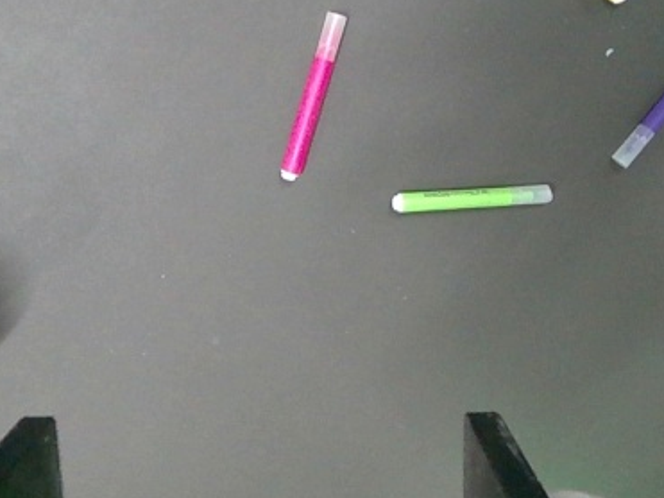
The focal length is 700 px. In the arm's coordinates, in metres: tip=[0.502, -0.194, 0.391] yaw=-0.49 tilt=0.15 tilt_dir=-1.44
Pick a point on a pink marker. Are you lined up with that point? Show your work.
Pink marker: pixel (321, 74)
Going straight down, the gripper lands at: (250, 170)
Offset right in the image ≈ 0.057 m
Offset up in the image ≈ 0.074 m
Image right, in the arm's axes = (cos(yaw), sin(yaw)) = (cos(-0.49), sin(-0.49)) = (0.882, -0.471)
Image up, in the arm's axes = (-sin(yaw), cos(yaw)) = (0.471, 0.882)
Move = offset right × image right + offset up × image up = 0.057 × (0.882, -0.471) + 0.074 × (0.471, 0.882) = (0.085, 0.038) m
New position = tip + move = (0.502, -0.194) + (0.085, 0.038) = (0.587, -0.156) m
Length of the move = √(0.085² + 0.038²) = 0.093 m
Lined up (within 0.02 m)? 0.093 ≥ 0.02, so no
